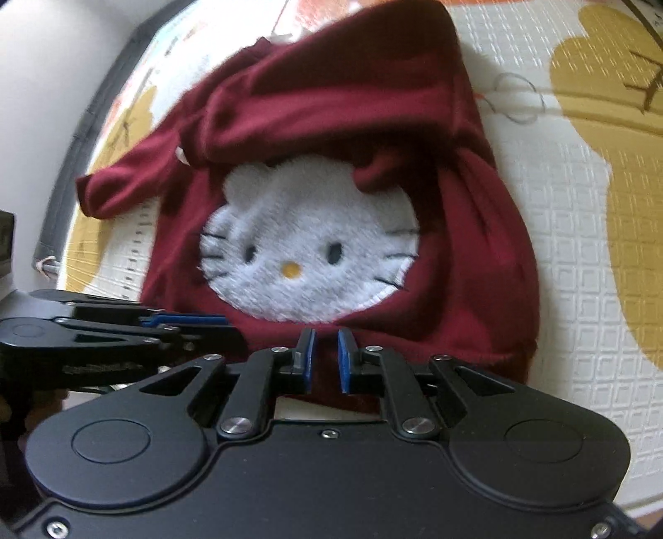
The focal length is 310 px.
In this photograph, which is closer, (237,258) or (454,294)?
(454,294)

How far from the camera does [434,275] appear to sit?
0.539 feet

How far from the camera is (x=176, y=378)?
7.3cm

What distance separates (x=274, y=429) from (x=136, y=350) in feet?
0.317

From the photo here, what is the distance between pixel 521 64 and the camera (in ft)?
0.572

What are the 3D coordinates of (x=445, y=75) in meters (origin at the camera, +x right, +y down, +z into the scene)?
(0.076, -0.128, 0.171)

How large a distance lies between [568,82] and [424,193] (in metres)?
0.161

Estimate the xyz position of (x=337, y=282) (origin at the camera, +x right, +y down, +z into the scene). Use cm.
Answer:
(0.3, 1.0, 19.2)

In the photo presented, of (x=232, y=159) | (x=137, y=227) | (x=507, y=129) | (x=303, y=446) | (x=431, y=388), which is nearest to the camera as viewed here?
(x=303, y=446)

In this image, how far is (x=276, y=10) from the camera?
12.51 inches

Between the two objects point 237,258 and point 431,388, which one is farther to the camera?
point 237,258

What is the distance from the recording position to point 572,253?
0.470 ft

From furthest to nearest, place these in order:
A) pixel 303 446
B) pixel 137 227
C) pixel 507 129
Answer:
pixel 137 227 → pixel 507 129 → pixel 303 446

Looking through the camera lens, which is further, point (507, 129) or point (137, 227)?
point (137, 227)

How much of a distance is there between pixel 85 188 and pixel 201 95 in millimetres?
224

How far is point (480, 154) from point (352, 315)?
4.73 inches

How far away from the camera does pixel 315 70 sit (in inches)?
7.98

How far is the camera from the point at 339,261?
0.195m

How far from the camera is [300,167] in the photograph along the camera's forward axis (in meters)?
0.214

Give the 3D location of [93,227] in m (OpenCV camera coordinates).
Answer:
(-0.385, -0.064, 0.395)

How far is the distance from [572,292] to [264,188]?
0.717 feet

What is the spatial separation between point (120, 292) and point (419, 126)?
0.349m

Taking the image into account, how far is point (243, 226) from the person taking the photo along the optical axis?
22.6cm
